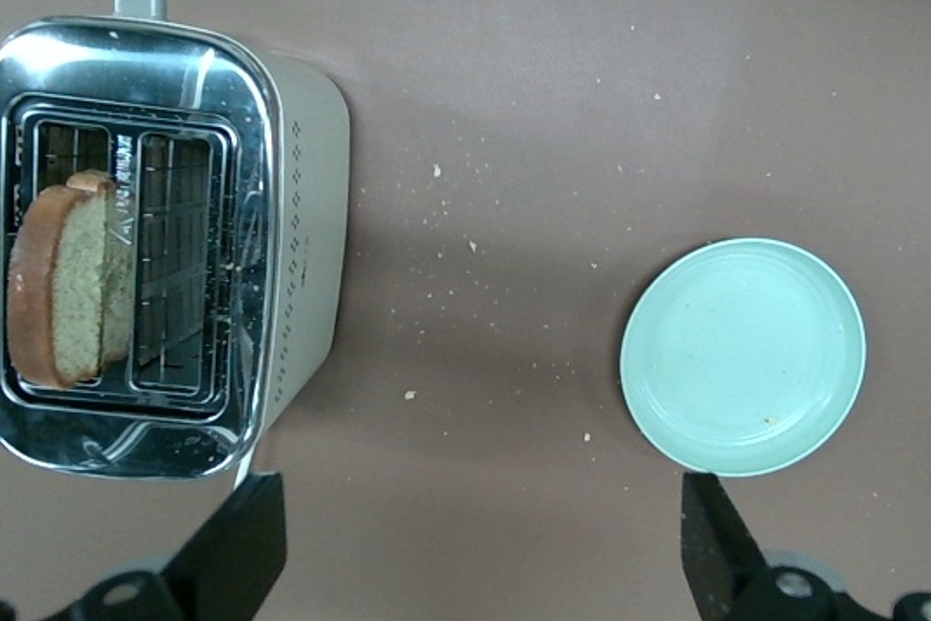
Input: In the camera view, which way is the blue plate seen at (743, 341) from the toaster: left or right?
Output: right
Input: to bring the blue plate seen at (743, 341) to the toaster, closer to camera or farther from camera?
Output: closer
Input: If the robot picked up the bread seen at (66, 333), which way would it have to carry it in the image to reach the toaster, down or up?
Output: up
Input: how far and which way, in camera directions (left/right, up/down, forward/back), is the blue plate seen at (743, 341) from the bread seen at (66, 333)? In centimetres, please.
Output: right by 39.7, down by 4.2, forward by 23.2
